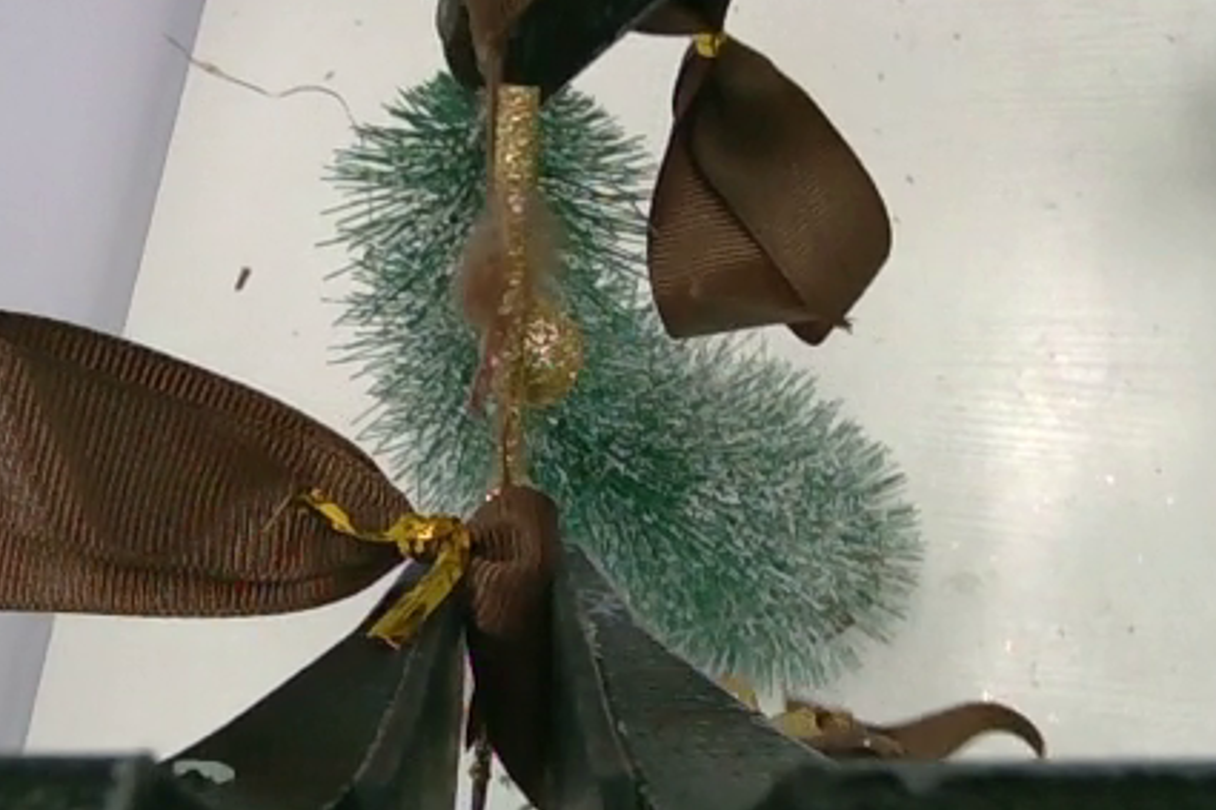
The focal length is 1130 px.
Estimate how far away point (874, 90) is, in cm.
62.8
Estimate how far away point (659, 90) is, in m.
0.683
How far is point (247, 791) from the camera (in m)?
0.070
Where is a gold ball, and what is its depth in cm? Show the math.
Position in the image: (550, 342)
Edges: (552, 304), (552, 405)
Size in pixels = 405 - 304 = 101 px
Physical size ≈ 1.2 cm
Distance from the camera = focal length · physical size / size in pixels = 1130 · 1.2 / 101 = 13.4 cm
